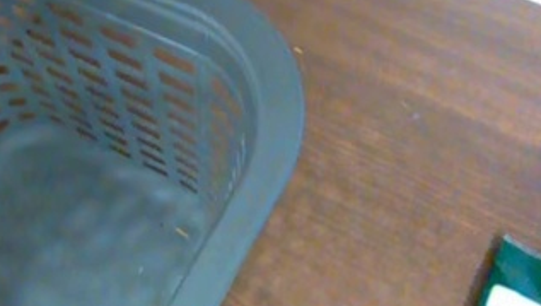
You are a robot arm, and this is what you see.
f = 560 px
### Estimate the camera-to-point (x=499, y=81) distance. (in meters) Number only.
0.560

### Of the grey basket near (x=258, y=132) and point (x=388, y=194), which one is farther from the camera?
point (x=388, y=194)

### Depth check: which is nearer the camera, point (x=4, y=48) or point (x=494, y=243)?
point (x=4, y=48)

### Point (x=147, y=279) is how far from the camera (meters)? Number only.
0.451

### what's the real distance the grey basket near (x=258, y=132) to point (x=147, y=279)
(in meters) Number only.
0.279

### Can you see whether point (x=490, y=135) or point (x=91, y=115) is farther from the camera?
point (x=490, y=135)

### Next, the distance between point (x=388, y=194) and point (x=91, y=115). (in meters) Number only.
0.270

